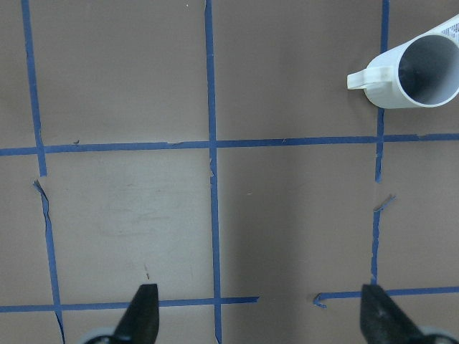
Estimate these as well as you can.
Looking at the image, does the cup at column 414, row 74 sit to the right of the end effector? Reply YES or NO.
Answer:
YES
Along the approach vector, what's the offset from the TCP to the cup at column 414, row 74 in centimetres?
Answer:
31 cm
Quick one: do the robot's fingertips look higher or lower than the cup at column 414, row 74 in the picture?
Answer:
lower
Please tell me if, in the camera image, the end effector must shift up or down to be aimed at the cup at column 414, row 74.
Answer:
up
